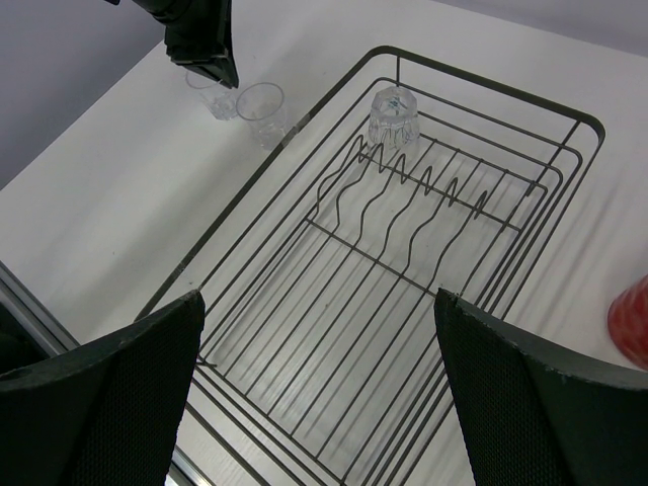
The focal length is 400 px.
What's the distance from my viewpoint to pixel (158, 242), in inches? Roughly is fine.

That's 20 in.

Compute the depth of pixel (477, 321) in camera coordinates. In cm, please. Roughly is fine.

Around 11 cm.

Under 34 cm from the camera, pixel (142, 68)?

no

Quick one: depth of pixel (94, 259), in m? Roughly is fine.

0.52 m, roughly.

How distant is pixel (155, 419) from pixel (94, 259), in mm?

488 mm

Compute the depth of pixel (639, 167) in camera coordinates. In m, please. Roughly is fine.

I'd estimate 0.44 m.

